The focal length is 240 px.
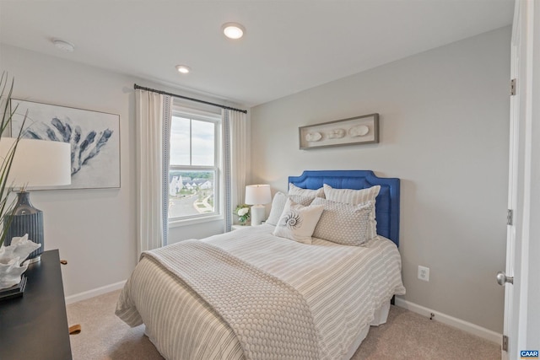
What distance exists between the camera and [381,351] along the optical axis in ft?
5.75

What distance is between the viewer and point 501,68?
5.98 ft

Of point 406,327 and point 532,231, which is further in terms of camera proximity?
point 406,327

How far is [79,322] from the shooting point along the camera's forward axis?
2.11 m

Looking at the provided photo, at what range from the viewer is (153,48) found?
7.02 ft

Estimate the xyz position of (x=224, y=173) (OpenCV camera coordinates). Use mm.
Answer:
(-683, -102, 3613)

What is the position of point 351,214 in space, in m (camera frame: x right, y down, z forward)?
(0.74, 0.32, 2.18)

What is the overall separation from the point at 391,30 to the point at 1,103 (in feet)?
10.7

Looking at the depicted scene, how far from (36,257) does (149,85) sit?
2.15 metres

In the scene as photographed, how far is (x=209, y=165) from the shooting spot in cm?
360

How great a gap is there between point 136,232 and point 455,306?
3306 millimetres

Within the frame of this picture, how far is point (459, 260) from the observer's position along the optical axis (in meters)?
2.03

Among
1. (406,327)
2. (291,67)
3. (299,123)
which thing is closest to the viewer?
(406,327)

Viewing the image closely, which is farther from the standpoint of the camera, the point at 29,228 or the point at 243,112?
the point at 243,112

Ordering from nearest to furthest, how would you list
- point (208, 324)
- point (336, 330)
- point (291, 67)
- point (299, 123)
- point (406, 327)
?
point (208, 324), point (336, 330), point (406, 327), point (291, 67), point (299, 123)

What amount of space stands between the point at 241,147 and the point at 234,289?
2732mm

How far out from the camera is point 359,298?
1.67 metres

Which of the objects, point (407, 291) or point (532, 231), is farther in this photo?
point (407, 291)

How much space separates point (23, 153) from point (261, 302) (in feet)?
4.94

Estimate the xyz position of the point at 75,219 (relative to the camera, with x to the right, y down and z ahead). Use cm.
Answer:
(-198, 40, 244)

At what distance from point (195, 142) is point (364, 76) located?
2333 mm

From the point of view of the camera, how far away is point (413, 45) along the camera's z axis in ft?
6.91

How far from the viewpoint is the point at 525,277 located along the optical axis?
622 millimetres
